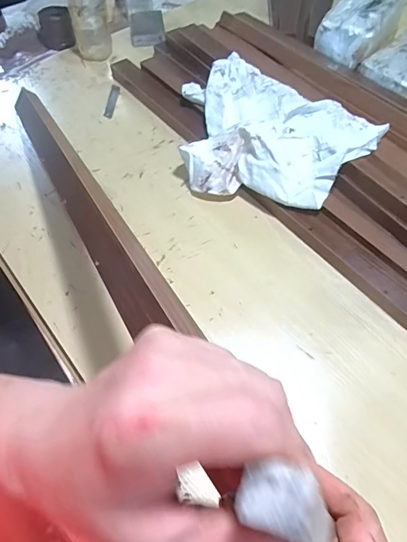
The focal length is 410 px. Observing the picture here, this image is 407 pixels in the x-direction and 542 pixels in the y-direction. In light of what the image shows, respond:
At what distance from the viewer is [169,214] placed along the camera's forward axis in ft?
2.014

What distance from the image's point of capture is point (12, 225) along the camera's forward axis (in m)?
0.610

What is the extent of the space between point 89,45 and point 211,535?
0.920 m

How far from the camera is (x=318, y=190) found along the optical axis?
1.895ft

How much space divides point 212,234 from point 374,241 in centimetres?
22.2

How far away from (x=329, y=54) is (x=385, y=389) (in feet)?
1.982

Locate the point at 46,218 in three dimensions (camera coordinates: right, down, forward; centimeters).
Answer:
(-23.4, -7.8, 61.5)

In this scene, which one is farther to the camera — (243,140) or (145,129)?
(145,129)

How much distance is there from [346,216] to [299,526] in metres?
0.499

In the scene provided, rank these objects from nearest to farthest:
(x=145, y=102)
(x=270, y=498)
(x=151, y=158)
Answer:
(x=270, y=498) < (x=151, y=158) < (x=145, y=102)

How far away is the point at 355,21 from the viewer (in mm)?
726

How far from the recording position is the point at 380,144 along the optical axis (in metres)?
0.596

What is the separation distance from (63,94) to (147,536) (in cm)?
82.5

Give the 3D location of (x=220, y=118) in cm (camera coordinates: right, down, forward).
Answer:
(2.6, -23.7, 63.8)

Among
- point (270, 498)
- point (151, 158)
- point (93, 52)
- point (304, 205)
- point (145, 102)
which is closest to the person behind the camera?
point (270, 498)

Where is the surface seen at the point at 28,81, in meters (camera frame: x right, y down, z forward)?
(-0.345, -0.374, 0.812)

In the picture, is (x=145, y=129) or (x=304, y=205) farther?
(x=145, y=129)

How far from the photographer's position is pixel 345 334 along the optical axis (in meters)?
0.506

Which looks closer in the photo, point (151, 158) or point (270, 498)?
point (270, 498)

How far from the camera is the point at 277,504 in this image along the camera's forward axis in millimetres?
131

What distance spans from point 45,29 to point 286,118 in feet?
2.066

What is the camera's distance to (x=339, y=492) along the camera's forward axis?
19.6 centimetres

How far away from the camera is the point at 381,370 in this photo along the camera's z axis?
0.481 m
